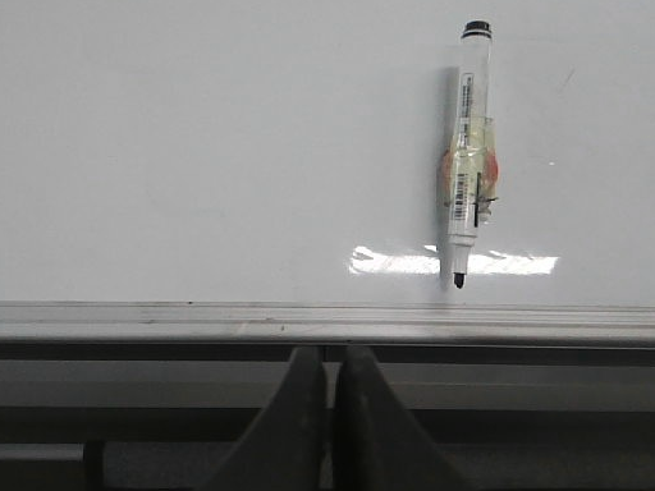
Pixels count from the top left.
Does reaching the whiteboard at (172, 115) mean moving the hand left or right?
left
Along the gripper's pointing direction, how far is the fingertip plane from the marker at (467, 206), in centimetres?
19
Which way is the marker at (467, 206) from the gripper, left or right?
right
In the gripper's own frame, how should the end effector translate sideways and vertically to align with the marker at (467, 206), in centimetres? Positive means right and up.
7, -3
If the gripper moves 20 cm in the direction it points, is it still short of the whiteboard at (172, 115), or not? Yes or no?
Yes.
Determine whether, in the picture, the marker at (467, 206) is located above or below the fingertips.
Above.
